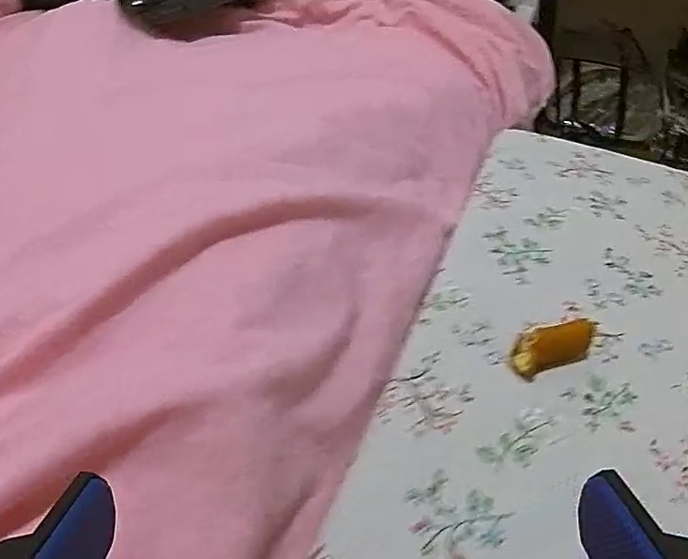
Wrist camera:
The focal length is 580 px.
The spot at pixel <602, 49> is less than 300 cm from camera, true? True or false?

true

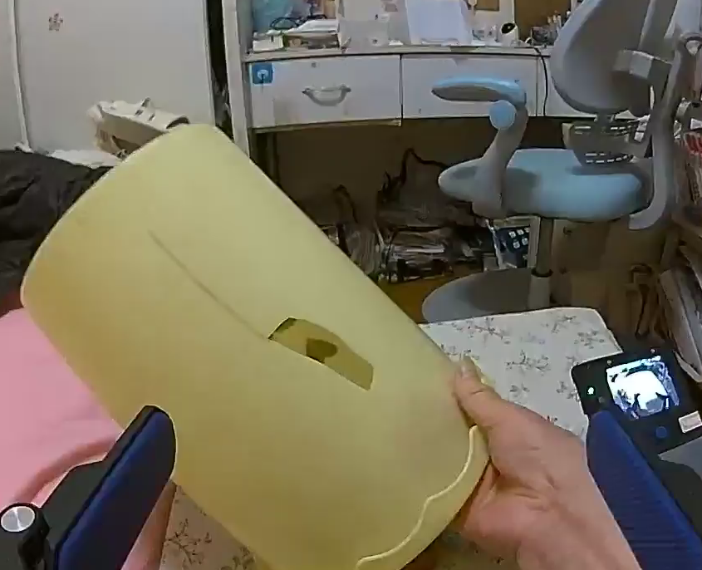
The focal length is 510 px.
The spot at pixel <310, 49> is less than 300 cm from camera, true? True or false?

true

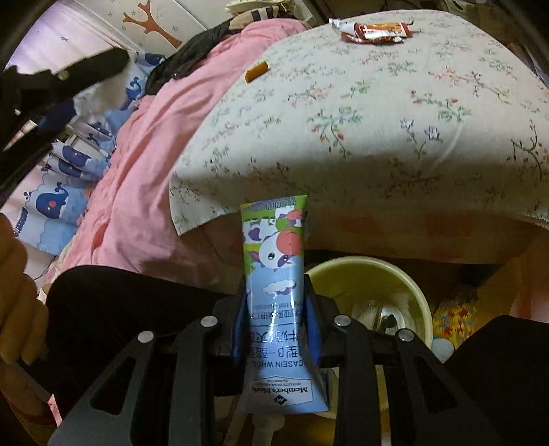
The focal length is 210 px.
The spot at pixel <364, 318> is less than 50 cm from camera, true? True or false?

true

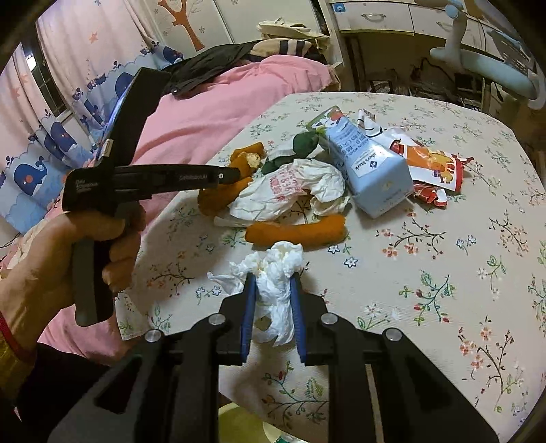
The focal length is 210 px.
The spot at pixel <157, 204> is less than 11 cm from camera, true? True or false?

false

